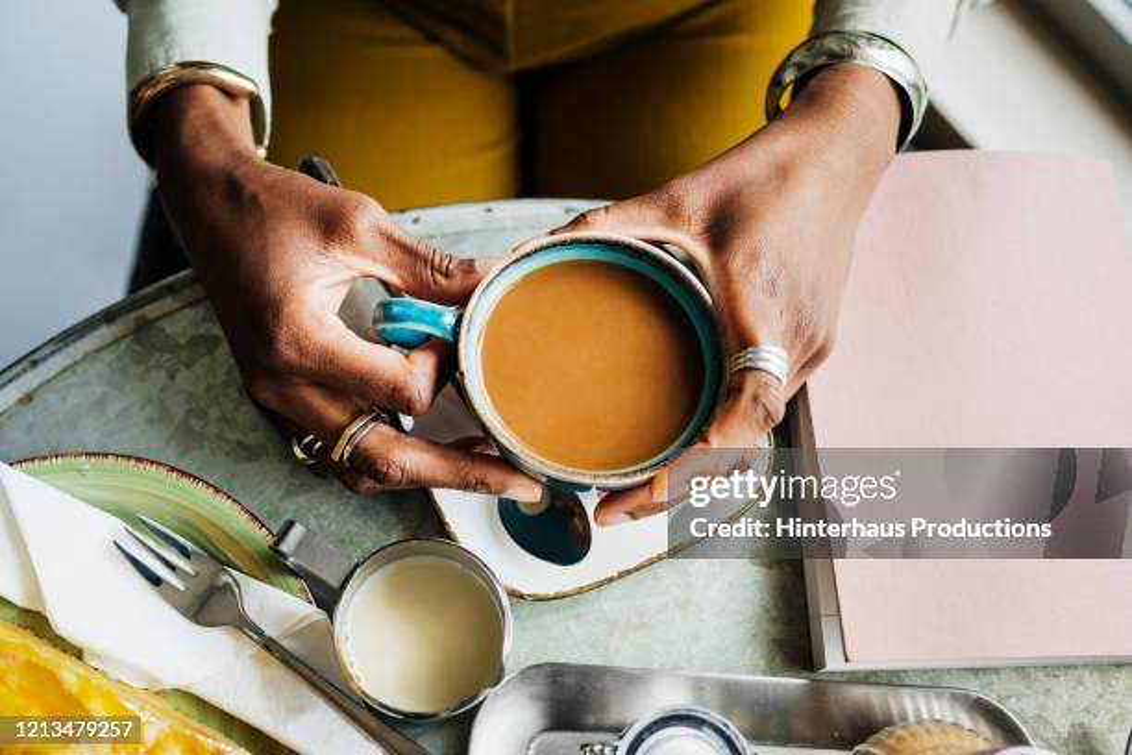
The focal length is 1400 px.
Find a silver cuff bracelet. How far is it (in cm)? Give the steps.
Position in the image: (859, 56)
Edge pixels: (785, 60), (925, 84)
Span in the image = sqrt((925 - 785)^2 + (84 - 60)^2) = 142 px
Physical span ≈ 6.1 cm
Depth = focal length * physical span / span in the image = 1400 * 6.1 / 142 = 60.1 cm
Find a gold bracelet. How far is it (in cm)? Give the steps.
Position in the image: (184, 80)
Edge pixels: (130, 104), (258, 91)
Span in the image = sqrt((258 - 130)^2 + (104 - 91)^2) = 129 px
Physical span ≈ 5.3 cm
Depth = focal length * physical span / span in the image = 1400 * 5.3 / 129 = 57.5 cm
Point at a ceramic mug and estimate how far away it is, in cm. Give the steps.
Position in the image: (489, 293)
Edge pixels: (374, 330), (722, 356)
Span in the image = sqrt((722 - 374)^2 + (356 - 330)^2) = 349 px
Physical span ≈ 12.2 cm
Depth = focal length * physical span / span in the image = 1400 * 12.2 / 349 = 48.9 cm
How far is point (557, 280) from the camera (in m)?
0.50
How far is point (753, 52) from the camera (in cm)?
73.1
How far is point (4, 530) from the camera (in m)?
0.53
